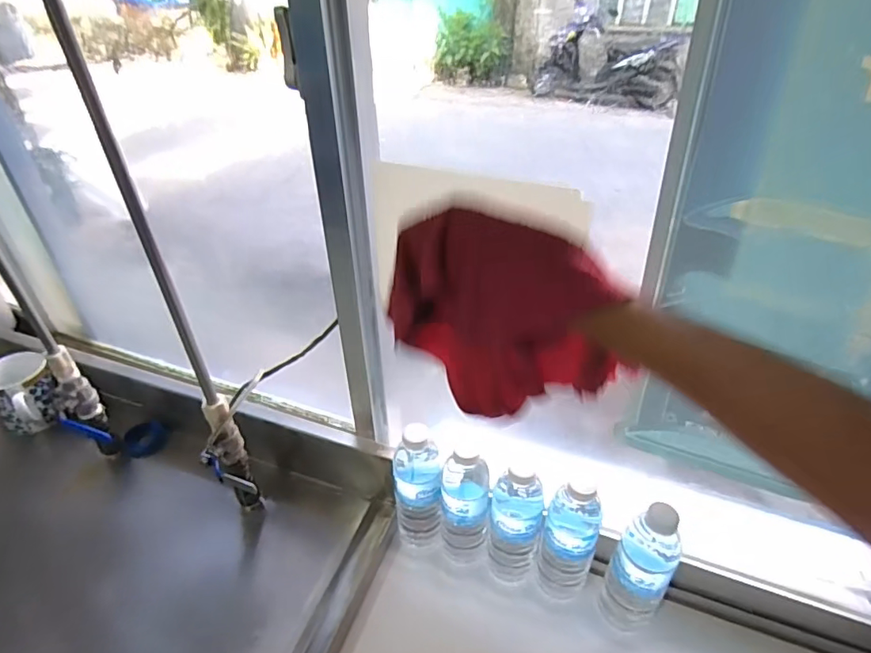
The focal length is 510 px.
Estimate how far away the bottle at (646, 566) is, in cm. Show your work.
Opposite edges: (670, 505), (615, 627)
Actual span ≈ 14.6 cm
Apparent span = √((670 − 615)² + (627 − 505)²) = 134 px
Depth = focal length × actual span ÷ apparent span = 510 × 14.6 ÷ 134 = 55.6 cm
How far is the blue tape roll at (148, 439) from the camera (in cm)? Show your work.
Opposite edges: (123, 438), (168, 438)
Actual span ≈ 7.1 cm
Apparent span = 168 − 123 = 45 px
Depth = focal length × actual span ÷ apparent span = 510 × 7.1 ÷ 45 = 80.5 cm
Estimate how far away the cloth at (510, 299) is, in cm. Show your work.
Opposite edges: (389, 299), (630, 299)
Actual span ≈ 23.0 cm
Apparent span = 630 − 389 = 241 px
Depth = focal length × actual span ÷ apparent span = 510 × 23.0 ÷ 241 = 48.7 cm
